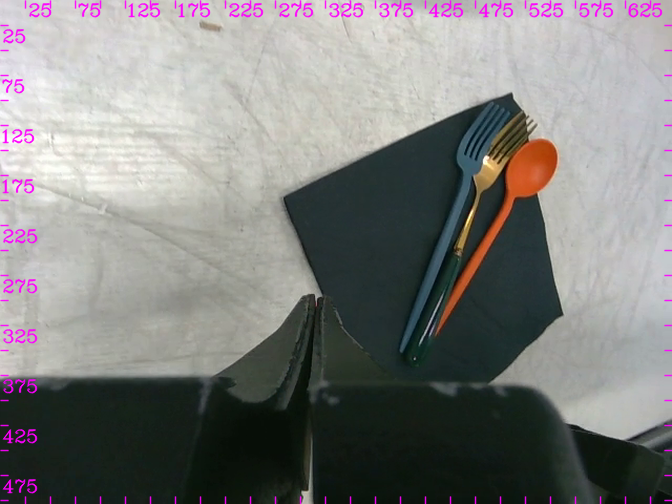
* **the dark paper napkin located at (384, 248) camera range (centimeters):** 26.9
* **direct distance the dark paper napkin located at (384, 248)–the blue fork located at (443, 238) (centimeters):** 4.3
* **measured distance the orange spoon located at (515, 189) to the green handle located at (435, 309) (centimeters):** 11.2
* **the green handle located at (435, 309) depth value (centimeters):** 28.3
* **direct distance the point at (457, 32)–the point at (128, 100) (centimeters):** 21.2
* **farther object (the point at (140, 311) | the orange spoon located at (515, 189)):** orange spoon located at (515, 189)
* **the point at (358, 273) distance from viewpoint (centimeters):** 26.3
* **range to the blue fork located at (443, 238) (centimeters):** 28.0
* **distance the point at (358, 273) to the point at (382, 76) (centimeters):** 12.3
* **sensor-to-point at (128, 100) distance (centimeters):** 19.4
